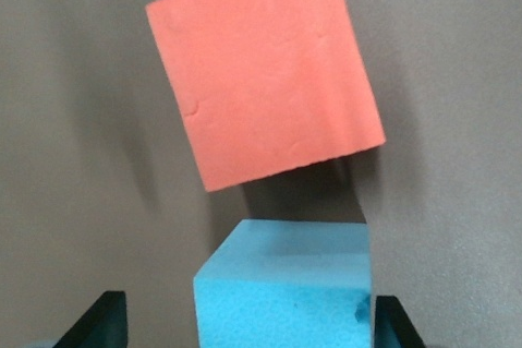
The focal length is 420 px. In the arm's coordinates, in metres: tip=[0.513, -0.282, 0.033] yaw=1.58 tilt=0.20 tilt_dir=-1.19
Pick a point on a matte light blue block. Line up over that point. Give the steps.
Matte light blue block: at (282, 291)
Going straight down, the gripper lands at: (251, 317)
Gap right in the picture ≈ 0.017 m
Gap up in the picture ≈ 0.024 m
Picture right, in the arm's axes = (cos(yaw), sin(yaw)) = (cos(1.58), sin(1.58)) = (-0.009, 1.000)
Picture up, in the arm's axes = (-sin(yaw), cos(yaw)) = (-1.000, -0.009)
Move = gap right · picture right + gap up · picture up = 0.017 · (-0.009, 1.000) + 0.024 · (-1.000, -0.009) = (-0.024, 0.017) m
Goal = tip + move = (0.513, -0.282) + (-0.024, 0.017) = (0.489, -0.265) m
Distance to move = √((-0.024)² + 0.017²) = 0.029 m
Already lined up (within 0.02 m)? 0.029 ≥ 0.02, so no
